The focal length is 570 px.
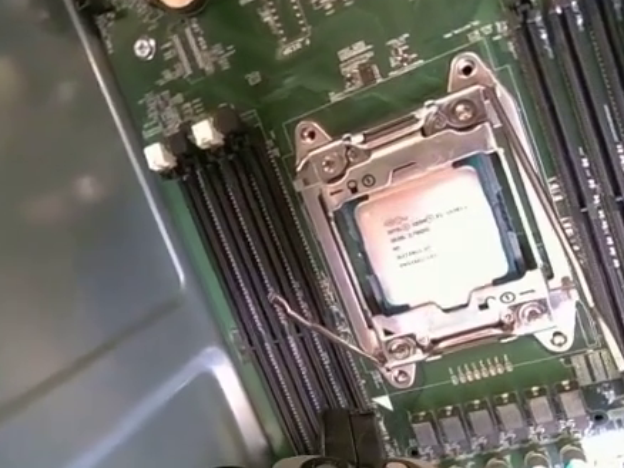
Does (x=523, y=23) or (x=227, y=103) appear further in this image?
(x=227, y=103)

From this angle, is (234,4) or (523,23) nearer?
(523,23)

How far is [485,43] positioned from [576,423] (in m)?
0.13

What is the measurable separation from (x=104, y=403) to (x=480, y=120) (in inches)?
5.58

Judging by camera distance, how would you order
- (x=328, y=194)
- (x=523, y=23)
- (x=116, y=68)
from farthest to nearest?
(x=116, y=68) > (x=328, y=194) > (x=523, y=23)

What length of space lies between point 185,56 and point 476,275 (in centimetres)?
12.8

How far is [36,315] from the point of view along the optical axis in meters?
0.15

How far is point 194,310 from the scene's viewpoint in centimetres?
21.5

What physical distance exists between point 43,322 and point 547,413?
0.529ft

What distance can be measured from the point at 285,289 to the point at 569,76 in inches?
4.57

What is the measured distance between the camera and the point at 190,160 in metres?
0.20

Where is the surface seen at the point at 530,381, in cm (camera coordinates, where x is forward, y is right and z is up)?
(19.3, 7.6, -5.1)

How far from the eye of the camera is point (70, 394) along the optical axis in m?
0.15

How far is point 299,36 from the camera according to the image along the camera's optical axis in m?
0.19

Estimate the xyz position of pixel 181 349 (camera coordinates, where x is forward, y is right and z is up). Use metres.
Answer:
(0.201, -0.047, -0.042)

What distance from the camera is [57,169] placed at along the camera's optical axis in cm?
17.5

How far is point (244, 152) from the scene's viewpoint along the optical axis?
0.20 metres

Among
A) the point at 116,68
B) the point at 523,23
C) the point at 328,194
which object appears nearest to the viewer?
the point at 523,23

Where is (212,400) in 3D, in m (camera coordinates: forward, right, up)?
(0.213, -0.038, -0.064)

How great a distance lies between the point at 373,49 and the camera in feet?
0.61

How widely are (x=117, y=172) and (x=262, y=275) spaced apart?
0.210 ft

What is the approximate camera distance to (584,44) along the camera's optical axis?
0.547 feet
